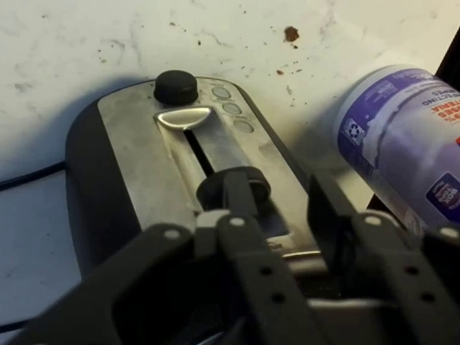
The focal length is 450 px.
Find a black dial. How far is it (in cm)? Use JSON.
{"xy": [176, 89], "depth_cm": 28.5}
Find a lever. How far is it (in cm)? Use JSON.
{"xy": [211, 190], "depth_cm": 22.8}
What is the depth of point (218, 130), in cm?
28.0
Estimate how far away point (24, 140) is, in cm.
32.6
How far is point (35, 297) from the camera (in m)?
0.433
